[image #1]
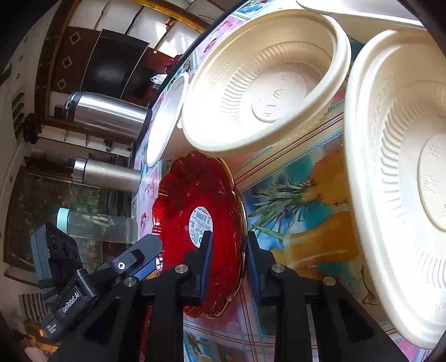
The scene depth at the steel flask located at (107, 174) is 34.3 centimetres.
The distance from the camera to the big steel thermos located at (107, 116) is 38.5 centimetres.
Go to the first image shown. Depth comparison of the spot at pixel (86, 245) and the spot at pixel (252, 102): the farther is the spot at pixel (86, 245).
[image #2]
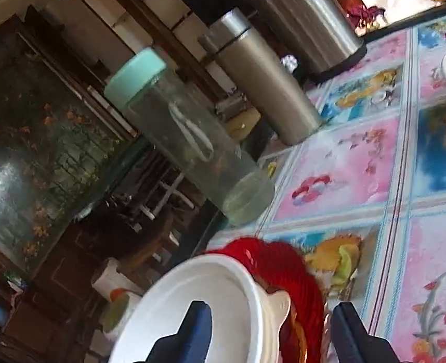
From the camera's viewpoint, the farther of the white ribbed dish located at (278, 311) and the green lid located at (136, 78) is the green lid.
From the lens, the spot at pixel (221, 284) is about 19.6 centimetres away.
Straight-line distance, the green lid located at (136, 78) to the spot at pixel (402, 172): 24.6 centimetres.
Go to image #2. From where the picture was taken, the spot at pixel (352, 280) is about 19.3 centimetres away.
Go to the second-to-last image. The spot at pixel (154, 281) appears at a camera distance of 7.2 centimetres.
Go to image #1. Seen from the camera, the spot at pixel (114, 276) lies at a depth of 8.6 centimetres.
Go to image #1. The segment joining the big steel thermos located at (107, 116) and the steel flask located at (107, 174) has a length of 20.1 centimetres.
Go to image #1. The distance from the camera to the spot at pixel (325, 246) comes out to 8.7 centimetres.
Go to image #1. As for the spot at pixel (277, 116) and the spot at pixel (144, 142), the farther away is the spot at pixel (144, 142).
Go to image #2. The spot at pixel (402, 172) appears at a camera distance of 23.1 centimetres.
